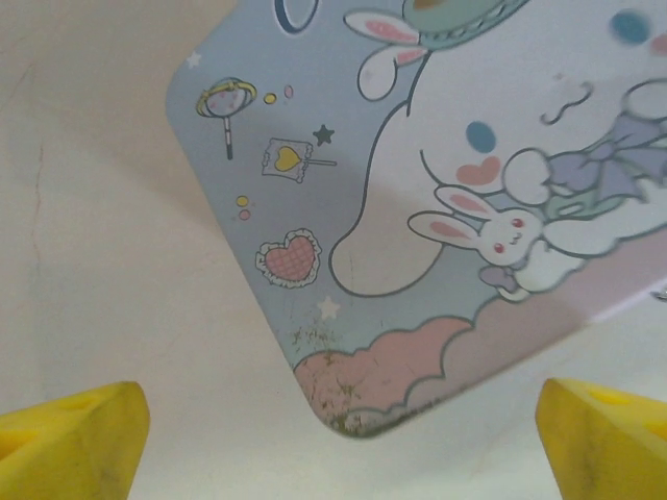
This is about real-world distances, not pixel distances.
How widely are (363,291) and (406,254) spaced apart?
1.4 centimetres

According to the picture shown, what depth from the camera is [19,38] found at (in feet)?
1.04

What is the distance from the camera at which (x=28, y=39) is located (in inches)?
12.26

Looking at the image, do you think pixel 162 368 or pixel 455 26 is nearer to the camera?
pixel 455 26

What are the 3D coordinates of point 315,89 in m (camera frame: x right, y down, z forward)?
(-0.005, -0.044, 0.113)

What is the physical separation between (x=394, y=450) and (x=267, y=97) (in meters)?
0.14

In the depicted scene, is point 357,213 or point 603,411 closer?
point 603,411

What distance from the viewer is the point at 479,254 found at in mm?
91

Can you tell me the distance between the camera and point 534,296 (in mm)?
86

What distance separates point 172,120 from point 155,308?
0.438ft

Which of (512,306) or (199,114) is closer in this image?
(512,306)

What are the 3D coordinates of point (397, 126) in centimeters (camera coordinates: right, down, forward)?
(1.6, -3.0, 10.2)

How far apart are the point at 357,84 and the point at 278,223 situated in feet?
0.14

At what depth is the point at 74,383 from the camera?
259 mm

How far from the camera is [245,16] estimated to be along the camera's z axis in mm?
126

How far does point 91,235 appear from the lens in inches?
10.35

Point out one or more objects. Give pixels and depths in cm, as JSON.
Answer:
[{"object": "tin", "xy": [417, 207], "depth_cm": 9.8}]

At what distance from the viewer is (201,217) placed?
0.23 metres
